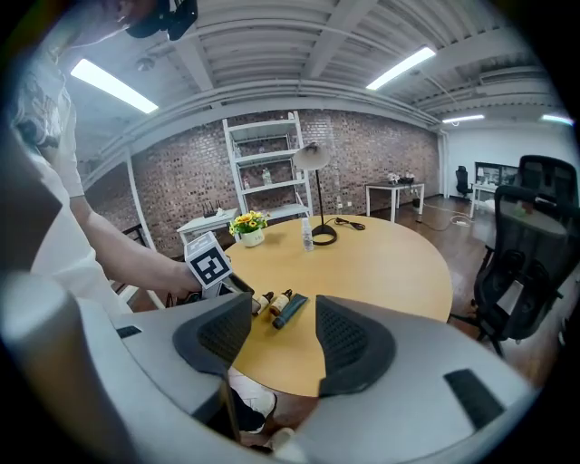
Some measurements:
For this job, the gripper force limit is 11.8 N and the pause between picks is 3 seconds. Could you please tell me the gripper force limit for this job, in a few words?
11.8 N
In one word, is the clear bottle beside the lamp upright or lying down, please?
Upright
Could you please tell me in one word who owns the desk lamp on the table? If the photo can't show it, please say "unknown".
Unknown
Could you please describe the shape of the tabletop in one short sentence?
The tabletop is round.
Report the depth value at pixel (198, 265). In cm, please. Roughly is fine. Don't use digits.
nineteen centimetres
